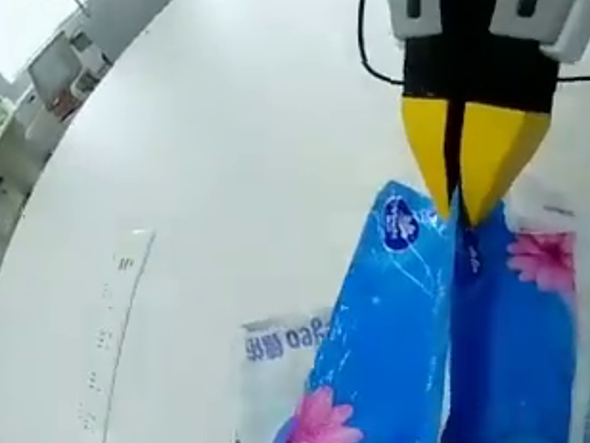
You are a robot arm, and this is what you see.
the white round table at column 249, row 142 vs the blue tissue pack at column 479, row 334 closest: The blue tissue pack.
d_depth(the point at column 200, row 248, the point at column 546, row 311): 23.8 centimetres.
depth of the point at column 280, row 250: 31.2 centimetres.
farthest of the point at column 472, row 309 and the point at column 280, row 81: The point at column 280, row 81.
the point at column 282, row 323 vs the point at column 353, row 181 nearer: The point at column 282, row 323.
